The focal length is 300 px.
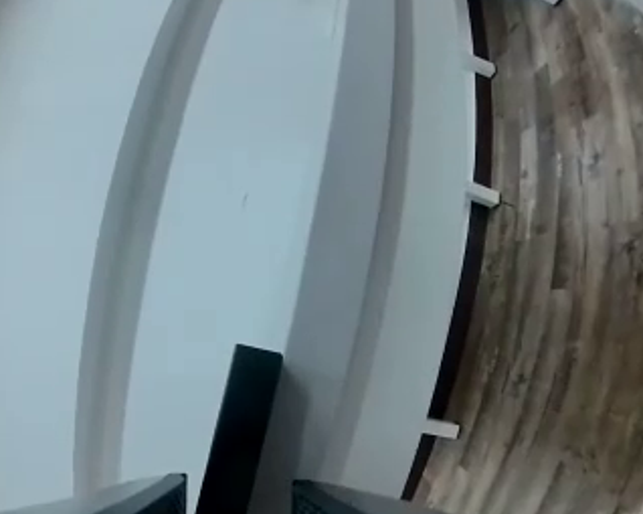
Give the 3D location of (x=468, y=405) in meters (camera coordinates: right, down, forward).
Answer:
(0.472, 0.427, 0.859)

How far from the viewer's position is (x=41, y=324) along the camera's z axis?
0.857 meters

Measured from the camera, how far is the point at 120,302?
40.61 inches

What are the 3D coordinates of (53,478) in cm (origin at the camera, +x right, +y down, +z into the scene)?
(-113.4, 91.9, 75.2)

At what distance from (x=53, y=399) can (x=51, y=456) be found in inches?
11.25

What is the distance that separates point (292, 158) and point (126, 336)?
3.143 ft

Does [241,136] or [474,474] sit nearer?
[474,474]

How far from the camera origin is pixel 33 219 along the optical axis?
915 millimetres

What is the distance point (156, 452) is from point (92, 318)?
0.626m

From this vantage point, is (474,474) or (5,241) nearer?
(474,474)

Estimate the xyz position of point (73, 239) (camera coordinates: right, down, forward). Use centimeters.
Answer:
(-90.8, -11.3, 92.4)

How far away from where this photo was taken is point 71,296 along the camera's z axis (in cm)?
89.2

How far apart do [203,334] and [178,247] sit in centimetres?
35.0

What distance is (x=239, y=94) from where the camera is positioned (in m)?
1.207

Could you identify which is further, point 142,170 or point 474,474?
point 142,170

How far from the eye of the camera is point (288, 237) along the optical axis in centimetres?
113.9

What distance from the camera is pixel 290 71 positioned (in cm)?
124.4

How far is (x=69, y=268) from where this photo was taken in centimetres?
90.6

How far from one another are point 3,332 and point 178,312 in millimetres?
830

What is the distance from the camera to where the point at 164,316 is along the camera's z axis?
1045 mm

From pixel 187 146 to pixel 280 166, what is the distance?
0.382m
